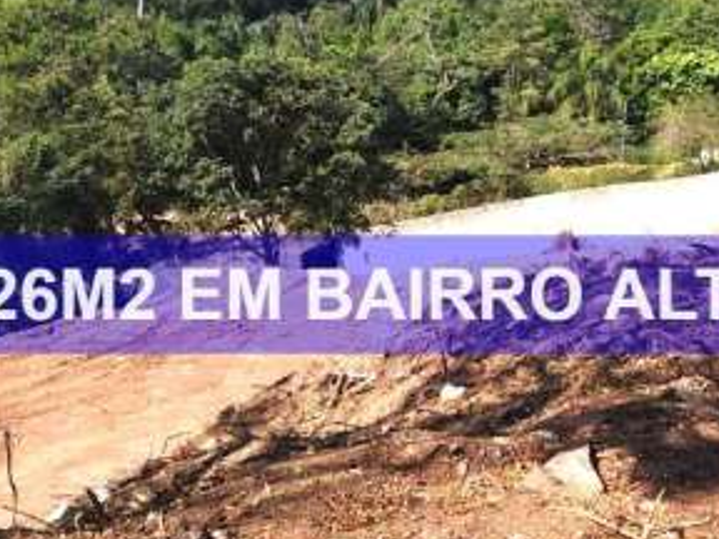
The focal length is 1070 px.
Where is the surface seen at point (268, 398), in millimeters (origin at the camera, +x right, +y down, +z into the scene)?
(-595, 865, 7329)

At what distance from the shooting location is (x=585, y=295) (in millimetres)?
7121

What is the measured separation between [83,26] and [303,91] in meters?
15.8

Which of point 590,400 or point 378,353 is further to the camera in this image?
point 378,353

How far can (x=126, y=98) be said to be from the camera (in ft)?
66.5

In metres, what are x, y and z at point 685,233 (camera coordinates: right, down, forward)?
(3.59, -0.40, 11.51)

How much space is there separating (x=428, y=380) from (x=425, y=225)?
8763 millimetres

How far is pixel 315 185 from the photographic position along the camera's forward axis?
14.8m

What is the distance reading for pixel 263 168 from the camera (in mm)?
14994

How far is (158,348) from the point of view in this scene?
10.6 meters

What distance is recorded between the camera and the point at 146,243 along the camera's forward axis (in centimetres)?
1744

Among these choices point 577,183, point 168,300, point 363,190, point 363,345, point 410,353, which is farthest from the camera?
point 577,183

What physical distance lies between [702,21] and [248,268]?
1123 inches

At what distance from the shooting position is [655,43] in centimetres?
3525

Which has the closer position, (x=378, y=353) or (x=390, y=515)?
(x=390, y=515)

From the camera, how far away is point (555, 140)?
29342 millimetres

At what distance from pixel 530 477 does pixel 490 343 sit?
243 centimetres

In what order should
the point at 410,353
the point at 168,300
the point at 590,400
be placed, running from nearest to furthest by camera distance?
1. the point at 590,400
2. the point at 410,353
3. the point at 168,300

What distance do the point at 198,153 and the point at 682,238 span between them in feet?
23.4

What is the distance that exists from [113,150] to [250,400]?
10.9 m

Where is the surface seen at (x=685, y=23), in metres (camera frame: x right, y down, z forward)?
(11.54, -8.75, 37.10)

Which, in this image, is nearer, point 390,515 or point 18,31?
point 390,515

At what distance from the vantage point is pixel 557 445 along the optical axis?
4339mm
